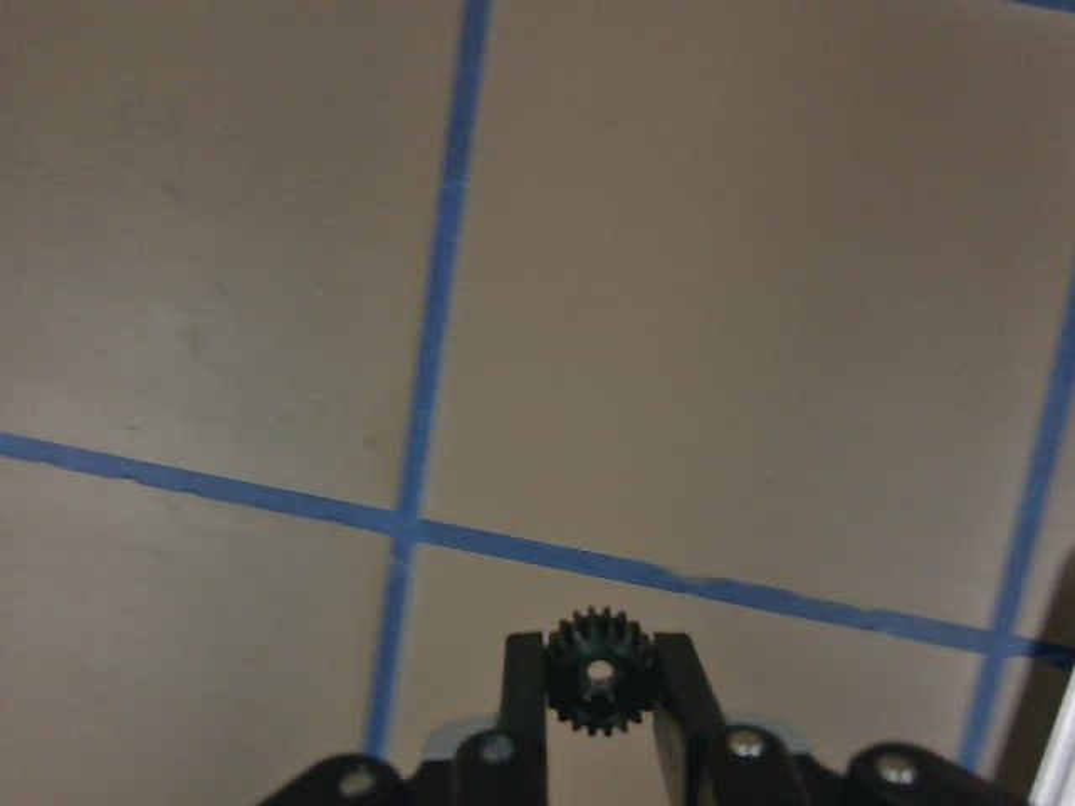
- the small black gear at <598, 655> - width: 2 cm.
